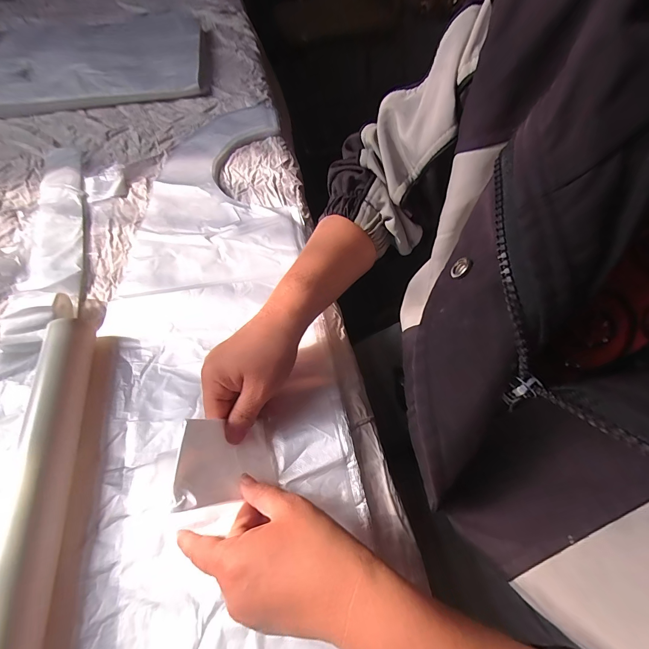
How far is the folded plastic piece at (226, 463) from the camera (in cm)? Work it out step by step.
Edges: (174, 476), (278, 476)
Physical size ≈ 8.1 cm
Size in the image = 278 − 174 = 104 px
Focal length ≈ 340 px
Depth = focal length × physical size ÷ size in the image = 340 × 8.1 ÷ 104 = 26.5 cm
